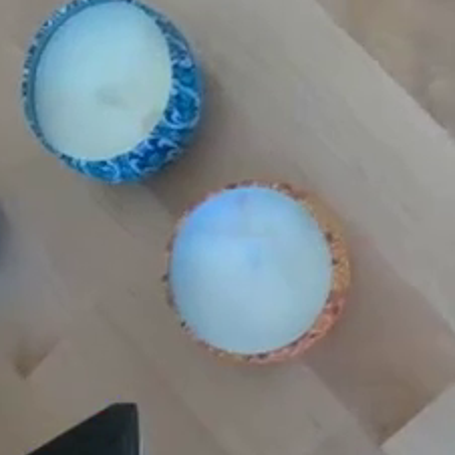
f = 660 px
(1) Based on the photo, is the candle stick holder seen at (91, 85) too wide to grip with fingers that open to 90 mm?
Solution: Nope
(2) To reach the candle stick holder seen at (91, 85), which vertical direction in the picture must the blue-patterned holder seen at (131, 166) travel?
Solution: Up
